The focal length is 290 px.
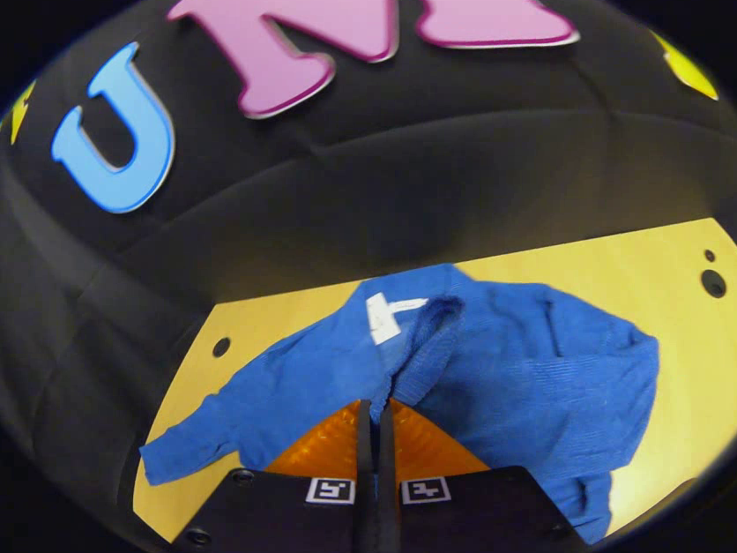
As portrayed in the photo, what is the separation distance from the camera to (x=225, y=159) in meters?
0.296

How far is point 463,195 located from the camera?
317 mm

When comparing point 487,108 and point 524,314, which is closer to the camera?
point 487,108

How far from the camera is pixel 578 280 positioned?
303 millimetres

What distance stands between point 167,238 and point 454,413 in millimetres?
550

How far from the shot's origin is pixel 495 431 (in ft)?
0.632

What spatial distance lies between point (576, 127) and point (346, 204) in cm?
30.8

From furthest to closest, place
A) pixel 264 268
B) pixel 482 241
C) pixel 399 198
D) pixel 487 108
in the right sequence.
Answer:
pixel 264 268, pixel 482 241, pixel 399 198, pixel 487 108

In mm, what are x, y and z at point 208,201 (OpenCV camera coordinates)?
(-236, -127, 356)

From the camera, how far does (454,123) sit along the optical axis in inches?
9.40

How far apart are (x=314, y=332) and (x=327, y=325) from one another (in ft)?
0.081

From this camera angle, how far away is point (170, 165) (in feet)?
0.970

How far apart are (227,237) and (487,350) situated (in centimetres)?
42.1

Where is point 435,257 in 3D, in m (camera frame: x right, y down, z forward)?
(0.100, -0.033, 0.416)

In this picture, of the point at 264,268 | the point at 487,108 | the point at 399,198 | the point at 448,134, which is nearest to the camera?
the point at 487,108

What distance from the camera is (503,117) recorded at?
0.221 meters

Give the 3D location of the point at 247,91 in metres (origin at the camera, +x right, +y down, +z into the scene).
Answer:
(-0.129, -0.226, 0.217)

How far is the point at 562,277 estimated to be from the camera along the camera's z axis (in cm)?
32.2

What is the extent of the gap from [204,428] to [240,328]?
0.251 meters

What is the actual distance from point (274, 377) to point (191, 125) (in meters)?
0.413

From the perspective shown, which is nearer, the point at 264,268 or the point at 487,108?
the point at 487,108

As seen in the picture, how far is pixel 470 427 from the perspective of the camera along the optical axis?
20.5cm
